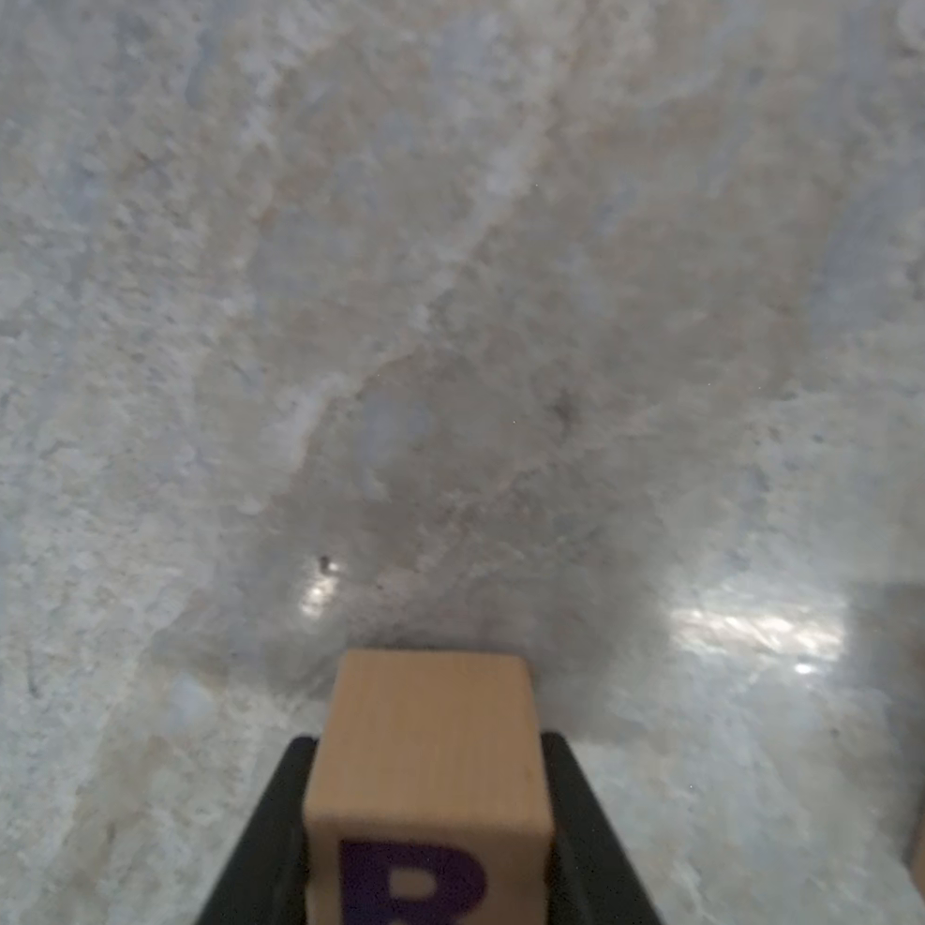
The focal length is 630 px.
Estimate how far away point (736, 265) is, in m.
0.08
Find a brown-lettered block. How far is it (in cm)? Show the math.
Position in the image: (428, 794)
Opposite edges: (304, 803), (549, 803)
Size in pixels = 549 − 304 = 245 px
Real size ≈ 2.8 cm
Distance = focal length × real size / size in pixels = 630 × 2.8 / 245 = 7.2 cm
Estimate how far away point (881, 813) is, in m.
0.10
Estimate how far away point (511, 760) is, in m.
0.08
